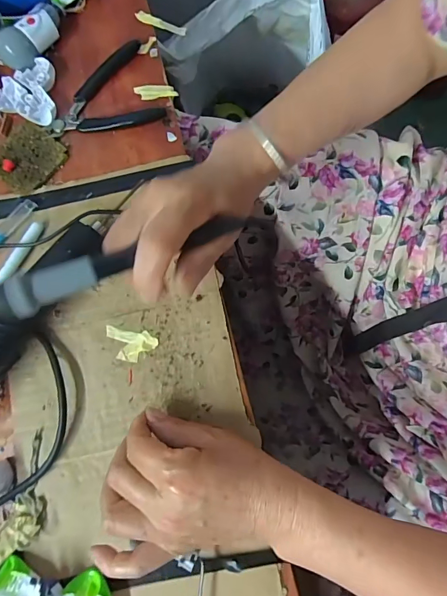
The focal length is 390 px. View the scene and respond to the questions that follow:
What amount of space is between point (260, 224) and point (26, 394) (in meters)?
0.30

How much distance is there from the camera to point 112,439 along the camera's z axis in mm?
318

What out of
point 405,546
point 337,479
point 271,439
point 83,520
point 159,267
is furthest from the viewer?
point 271,439

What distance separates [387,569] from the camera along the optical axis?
23.6 centimetres

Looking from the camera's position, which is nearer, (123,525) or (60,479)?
(123,525)

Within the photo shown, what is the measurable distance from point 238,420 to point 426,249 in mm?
257

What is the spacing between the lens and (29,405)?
0.33 metres

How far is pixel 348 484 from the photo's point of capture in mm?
472

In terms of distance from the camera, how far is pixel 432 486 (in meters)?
0.38

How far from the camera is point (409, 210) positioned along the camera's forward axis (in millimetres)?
393

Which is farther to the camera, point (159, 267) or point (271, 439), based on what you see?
point (271, 439)

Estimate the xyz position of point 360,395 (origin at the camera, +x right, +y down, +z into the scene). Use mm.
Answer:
(184, 130, 524)

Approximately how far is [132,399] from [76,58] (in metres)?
0.34

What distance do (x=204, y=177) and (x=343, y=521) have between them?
0.785 feet

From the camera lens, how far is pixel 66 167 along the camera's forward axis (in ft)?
1.20

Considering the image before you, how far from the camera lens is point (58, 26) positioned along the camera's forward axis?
0.38 meters

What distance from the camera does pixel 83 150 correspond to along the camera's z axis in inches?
14.47

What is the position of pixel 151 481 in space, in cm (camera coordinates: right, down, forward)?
(-4.5, 11.6, 24.8)

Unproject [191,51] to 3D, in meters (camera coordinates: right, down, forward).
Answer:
(-0.040, -0.310, 0.481)

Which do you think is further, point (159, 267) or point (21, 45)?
point (21, 45)

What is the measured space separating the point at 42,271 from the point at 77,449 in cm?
17.5

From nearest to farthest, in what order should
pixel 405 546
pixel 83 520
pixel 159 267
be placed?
pixel 159 267
pixel 405 546
pixel 83 520

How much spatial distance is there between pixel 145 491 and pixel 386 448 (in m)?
0.29
